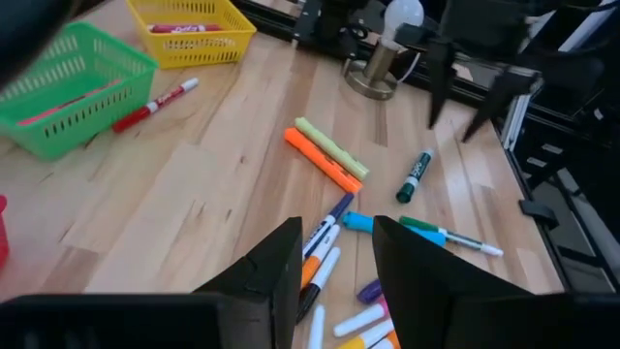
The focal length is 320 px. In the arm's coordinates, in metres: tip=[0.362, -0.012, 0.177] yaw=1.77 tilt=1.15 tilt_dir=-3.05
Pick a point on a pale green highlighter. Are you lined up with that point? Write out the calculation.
Pale green highlighter: pixel (331, 145)
Where the gripper would land if lowered straight down: below the image
Error right in the image ≈ 0.054 m
Error up in the image ≈ 0.250 m
Image right, in the arm's axes = (cos(yaw), sin(yaw)) = (cos(1.77), sin(1.77)) = (-0.198, 0.980)
Image up, in the arm's axes = (-sin(yaw), cos(yaw)) = (-0.980, -0.198)
Move = error right · image right + error up · image up = 0.054 · (-0.198, 0.980) + 0.250 · (-0.980, -0.198) = (-0.256, 0.003) m
Goal = tip + move = (0.362, -0.012) + (-0.256, 0.003) = (0.106, -0.009) m
Distance to move = √((-0.256)² + 0.003²) = 0.256 m
Lined up (within 0.02 m)? 0.256 ≥ 0.02, so no
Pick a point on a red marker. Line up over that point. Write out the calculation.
Red marker: pixel (156, 105)
Where the gripper would land if lowered straight down: below the image
Error right in the image ≈ -0.164 m
Error up in the image ≈ 0.262 m
Image right, in the arm's axes = (cos(yaw), sin(yaw)) = (cos(1.77), sin(1.77)) = (-0.198, 0.980)
Image up, in the arm's axes = (-sin(yaw), cos(yaw)) = (-0.980, -0.198)
Move = error right · image right + error up · image up = -0.164 · (-0.198, 0.980) + 0.262 · (-0.980, -0.198) = (-0.224, -0.213) m
Goal = tip + move = (0.362, -0.012) + (-0.224, -0.213) = (0.138, -0.225) m
Distance to move = √((-0.224)² + (-0.213)²) = 0.309 m
Lined up before moving (within 0.02 m)? 0.309 ≥ 0.02, so no
